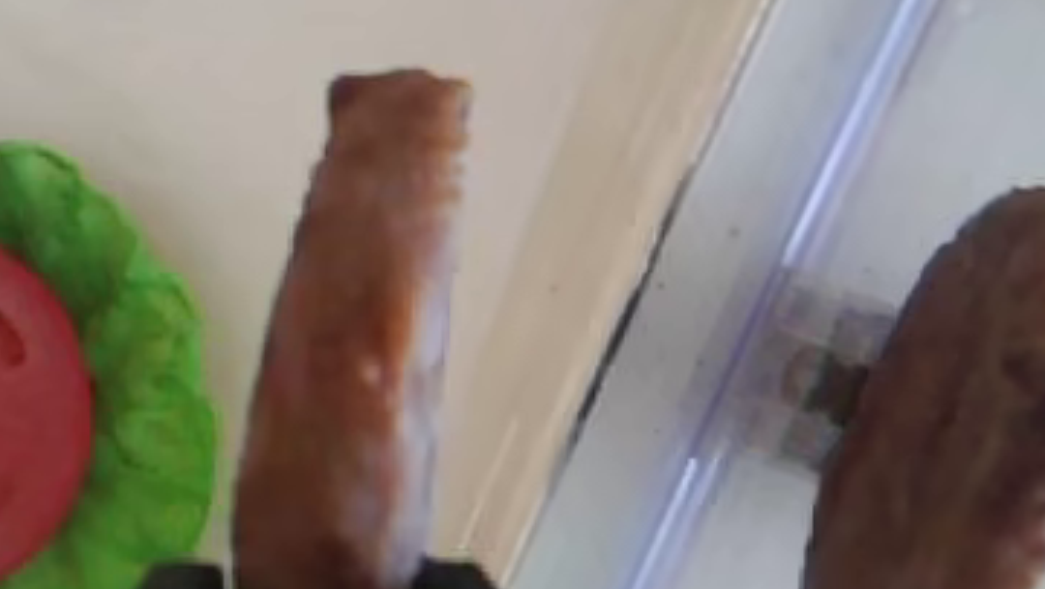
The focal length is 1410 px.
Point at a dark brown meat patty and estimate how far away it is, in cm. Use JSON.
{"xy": [346, 384], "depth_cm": 10.9}
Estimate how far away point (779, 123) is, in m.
0.281
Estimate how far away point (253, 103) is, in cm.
29.8
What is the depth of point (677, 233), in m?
0.287
